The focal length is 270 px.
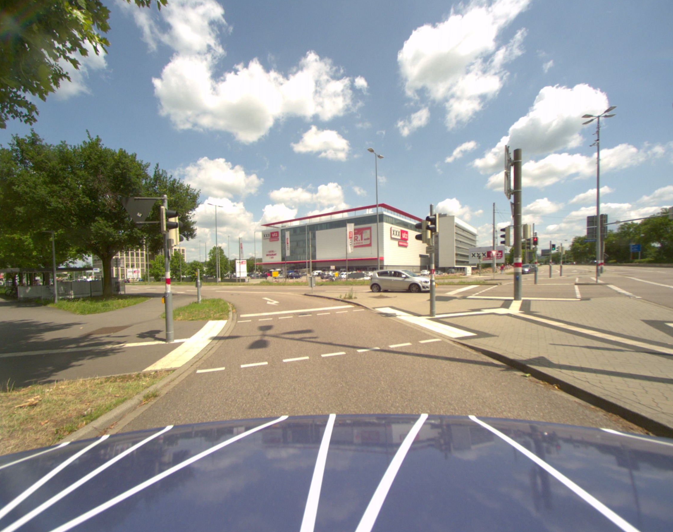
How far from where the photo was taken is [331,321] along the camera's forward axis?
9.23 m

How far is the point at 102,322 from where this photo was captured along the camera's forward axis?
10464mm

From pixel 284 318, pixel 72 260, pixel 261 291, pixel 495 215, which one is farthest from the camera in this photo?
pixel 495 215

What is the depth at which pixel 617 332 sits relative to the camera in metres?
6.34

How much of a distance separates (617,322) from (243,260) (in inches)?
2769

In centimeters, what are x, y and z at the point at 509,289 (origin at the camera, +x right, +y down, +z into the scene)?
(1074, 152, 1709)

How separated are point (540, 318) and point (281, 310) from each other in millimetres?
9777

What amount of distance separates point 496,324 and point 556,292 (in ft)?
33.0

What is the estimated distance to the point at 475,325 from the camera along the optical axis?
7.80 metres

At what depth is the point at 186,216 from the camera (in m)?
19.1

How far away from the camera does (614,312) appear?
826cm

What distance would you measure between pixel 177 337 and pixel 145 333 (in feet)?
5.60

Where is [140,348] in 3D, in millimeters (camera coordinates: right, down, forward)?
(-4841, 2029, 6527)

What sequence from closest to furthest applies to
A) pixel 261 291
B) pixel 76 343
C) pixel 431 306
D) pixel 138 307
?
pixel 76 343 → pixel 431 306 → pixel 138 307 → pixel 261 291

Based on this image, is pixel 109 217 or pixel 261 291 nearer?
pixel 109 217

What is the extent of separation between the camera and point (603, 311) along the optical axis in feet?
28.1

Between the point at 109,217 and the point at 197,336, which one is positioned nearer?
the point at 197,336

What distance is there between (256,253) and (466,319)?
234 ft

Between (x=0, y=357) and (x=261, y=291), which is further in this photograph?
(x=261, y=291)

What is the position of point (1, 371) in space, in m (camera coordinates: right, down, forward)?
(-6.75, 2.11, 5.25)

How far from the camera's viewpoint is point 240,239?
67159 millimetres

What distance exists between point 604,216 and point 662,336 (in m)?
31.8

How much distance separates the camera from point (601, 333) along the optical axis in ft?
20.7
